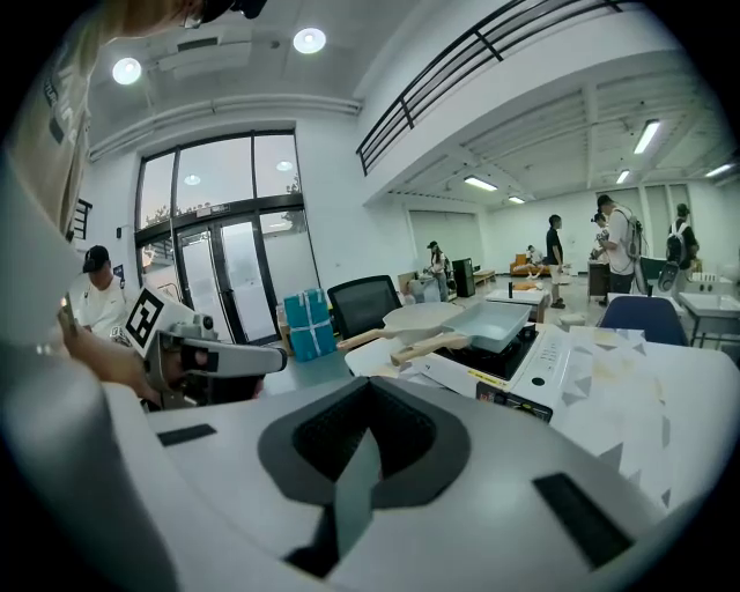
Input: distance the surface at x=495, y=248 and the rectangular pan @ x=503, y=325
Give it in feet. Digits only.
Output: 20.2
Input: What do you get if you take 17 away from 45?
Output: Taking 17 away from 45 leaves 28.
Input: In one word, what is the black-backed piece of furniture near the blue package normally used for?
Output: Sitting
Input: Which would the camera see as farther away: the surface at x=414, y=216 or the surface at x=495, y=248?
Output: surface at x=495, y=248
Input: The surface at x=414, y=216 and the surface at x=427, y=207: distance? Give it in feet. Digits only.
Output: 1.7
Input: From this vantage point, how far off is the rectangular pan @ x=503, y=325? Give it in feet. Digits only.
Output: 1.2
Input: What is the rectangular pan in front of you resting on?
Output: The rectangular pan is on a portable stove.
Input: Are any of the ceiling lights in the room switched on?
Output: Yes, several are on.
